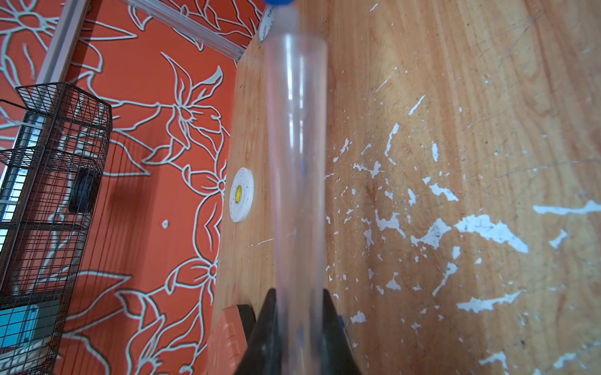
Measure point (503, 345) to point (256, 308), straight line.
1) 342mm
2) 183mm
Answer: 1
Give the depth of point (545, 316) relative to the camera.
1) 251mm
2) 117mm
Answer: 2
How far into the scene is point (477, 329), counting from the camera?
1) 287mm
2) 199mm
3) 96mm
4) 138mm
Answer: 4
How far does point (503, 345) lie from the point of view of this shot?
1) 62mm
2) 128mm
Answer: 2
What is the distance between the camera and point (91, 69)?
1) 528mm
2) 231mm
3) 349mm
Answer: 1
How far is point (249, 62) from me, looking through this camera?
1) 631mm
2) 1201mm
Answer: 1
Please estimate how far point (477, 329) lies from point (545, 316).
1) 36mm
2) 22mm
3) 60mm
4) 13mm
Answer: 1
